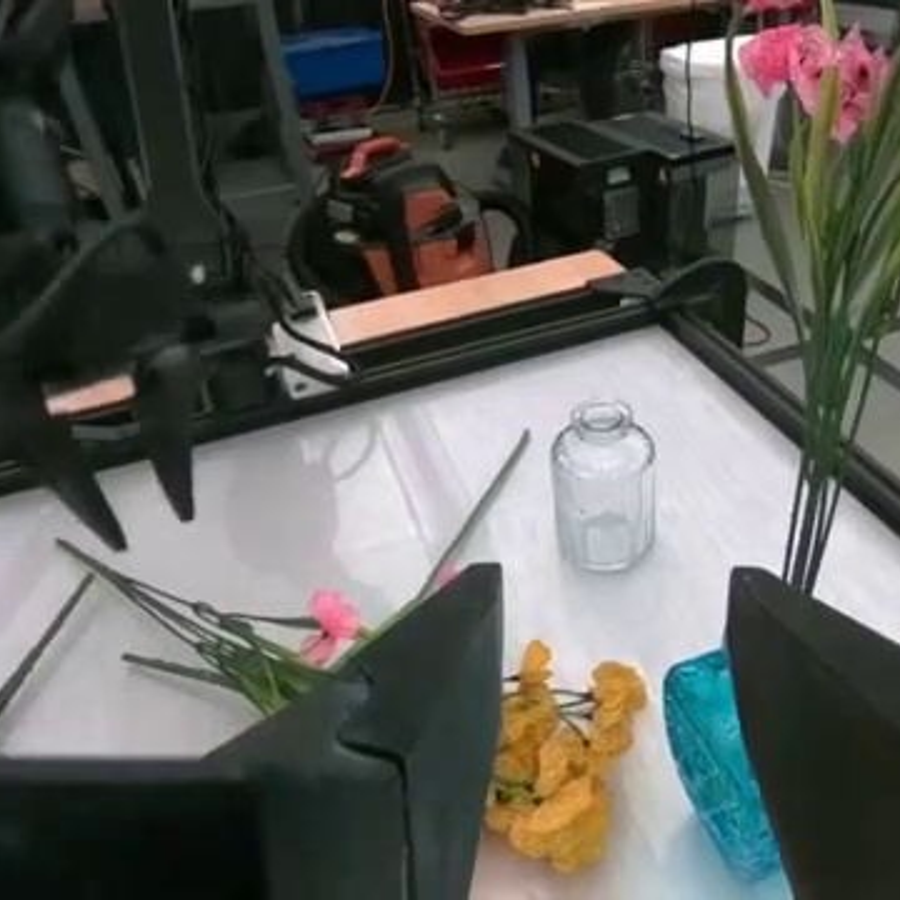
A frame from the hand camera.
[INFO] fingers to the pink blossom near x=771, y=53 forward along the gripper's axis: 14.5 centimeters
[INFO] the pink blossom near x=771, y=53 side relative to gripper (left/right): Right
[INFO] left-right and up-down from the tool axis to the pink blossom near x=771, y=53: Right by 5.0 centimeters / up by 8.1 centimeters
